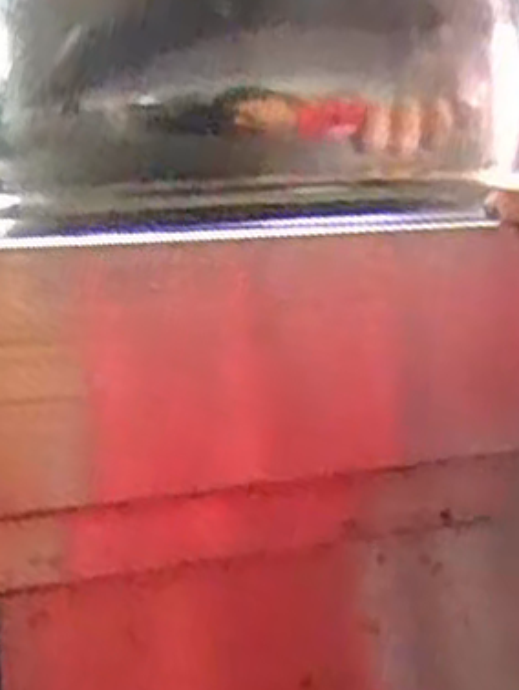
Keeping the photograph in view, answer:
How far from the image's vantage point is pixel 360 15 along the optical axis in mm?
423

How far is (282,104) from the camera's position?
38.7cm

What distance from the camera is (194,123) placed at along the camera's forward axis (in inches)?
15.10

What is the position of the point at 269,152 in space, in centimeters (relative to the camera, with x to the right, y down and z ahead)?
(0.2, -5.4, 38.2)

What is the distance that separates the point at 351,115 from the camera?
391 millimetres

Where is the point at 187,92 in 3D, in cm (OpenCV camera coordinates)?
(-2.1, -7.2, 38.5)

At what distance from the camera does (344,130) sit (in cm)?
38.7

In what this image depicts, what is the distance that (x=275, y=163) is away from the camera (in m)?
0.382

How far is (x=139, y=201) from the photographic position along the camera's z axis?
14.23 inches

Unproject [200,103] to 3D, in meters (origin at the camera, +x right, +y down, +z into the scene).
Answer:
(-0.017, -0.068, 0.383)

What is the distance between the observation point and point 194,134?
1.262 ft

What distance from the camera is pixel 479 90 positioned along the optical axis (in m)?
0.508
